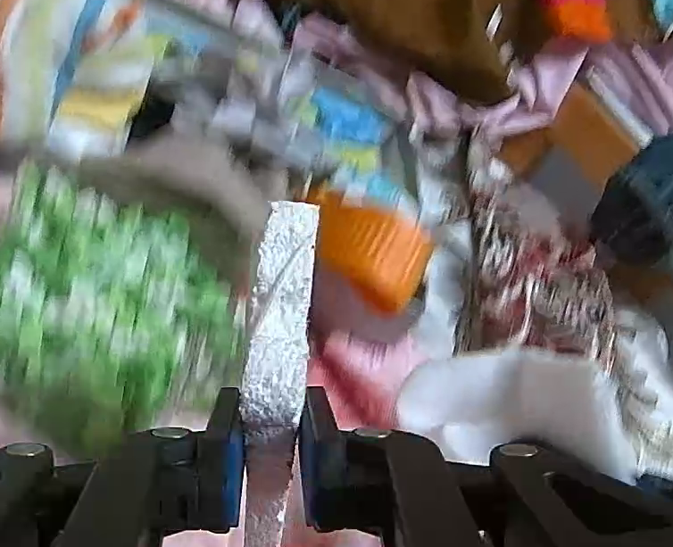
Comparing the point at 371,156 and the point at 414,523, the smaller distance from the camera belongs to the point at 414,523.
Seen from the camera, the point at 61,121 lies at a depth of 32.3 centimeters.
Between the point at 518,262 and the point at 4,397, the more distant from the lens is the point at 518,262.
